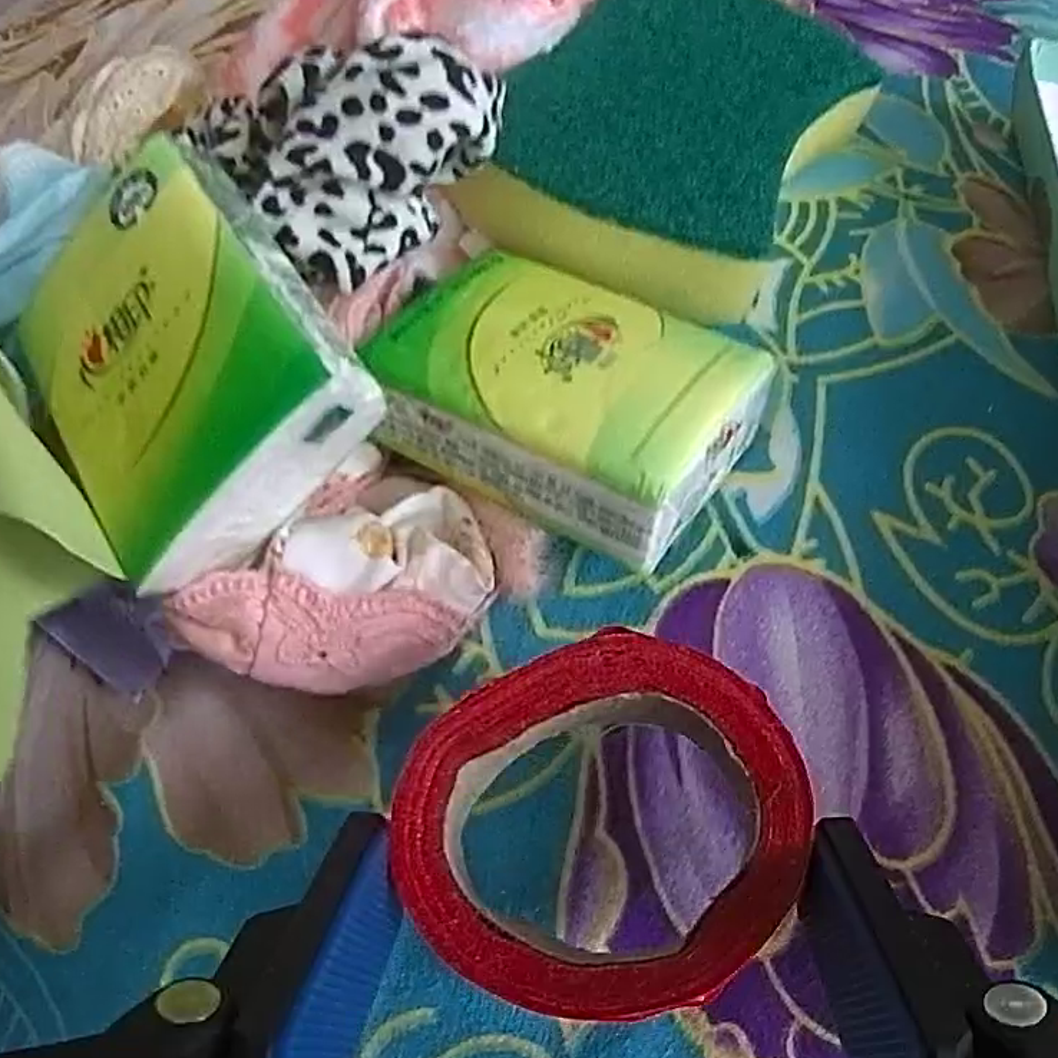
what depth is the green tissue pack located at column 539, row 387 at 14.0 cm
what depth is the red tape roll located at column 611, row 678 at 12.1 cm
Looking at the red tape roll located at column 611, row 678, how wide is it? 5.5 cm
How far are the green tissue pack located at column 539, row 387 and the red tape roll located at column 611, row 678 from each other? 5.0 cm
